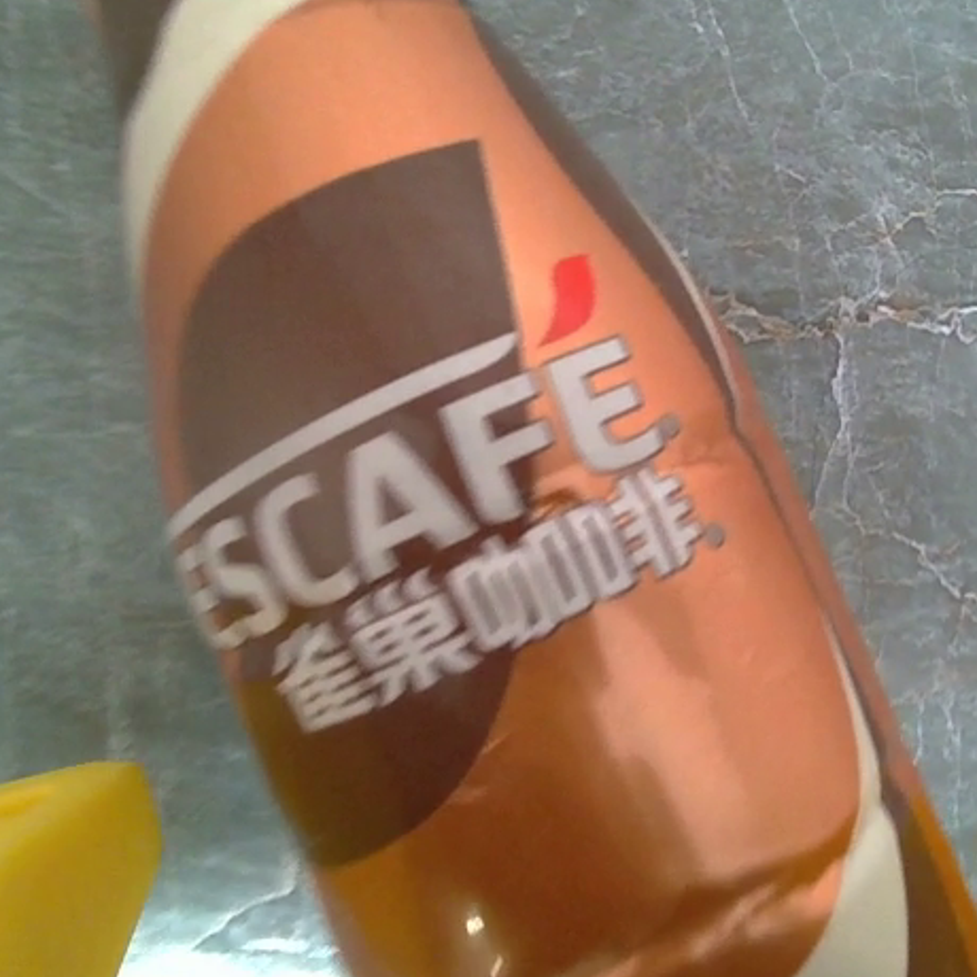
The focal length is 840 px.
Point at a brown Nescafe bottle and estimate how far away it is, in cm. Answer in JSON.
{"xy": [506, 570], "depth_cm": 5.9}
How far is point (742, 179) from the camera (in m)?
0.123
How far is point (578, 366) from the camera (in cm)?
6.1
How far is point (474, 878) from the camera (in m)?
0.061
